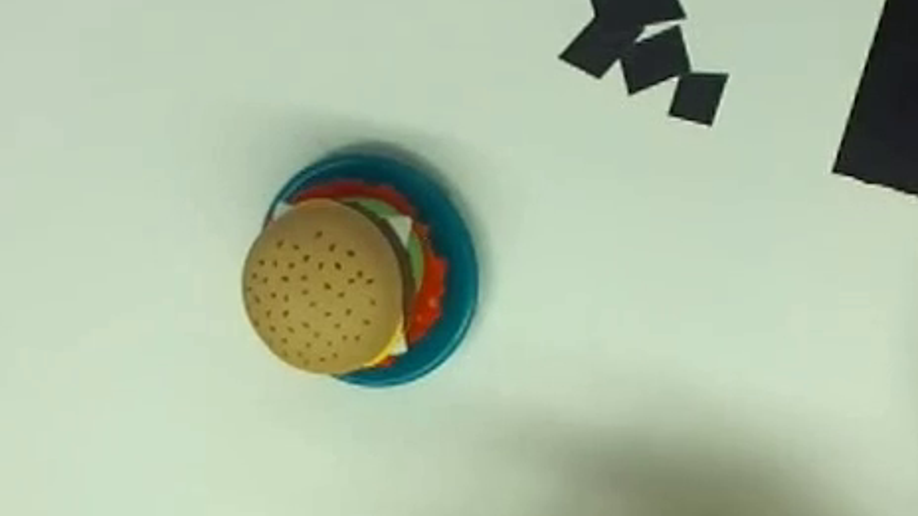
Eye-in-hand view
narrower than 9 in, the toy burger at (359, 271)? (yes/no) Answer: Yes.
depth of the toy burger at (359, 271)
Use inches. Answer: 22.4 in.
